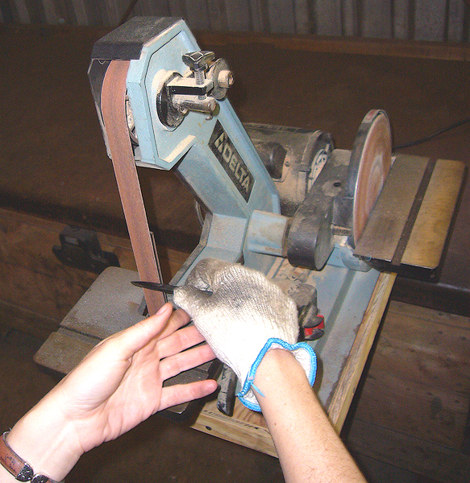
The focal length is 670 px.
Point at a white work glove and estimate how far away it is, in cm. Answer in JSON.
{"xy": [243, 319], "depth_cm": 75.2}
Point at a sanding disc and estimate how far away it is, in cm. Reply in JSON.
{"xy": [369, 167], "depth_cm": 92.7}
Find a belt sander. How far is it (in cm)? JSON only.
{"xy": [252, 195], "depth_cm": 95.6}
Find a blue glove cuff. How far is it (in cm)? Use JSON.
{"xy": [299, 355], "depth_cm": 75.6}
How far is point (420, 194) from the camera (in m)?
0.970
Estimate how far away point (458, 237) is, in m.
1.118
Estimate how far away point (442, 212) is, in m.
0.933
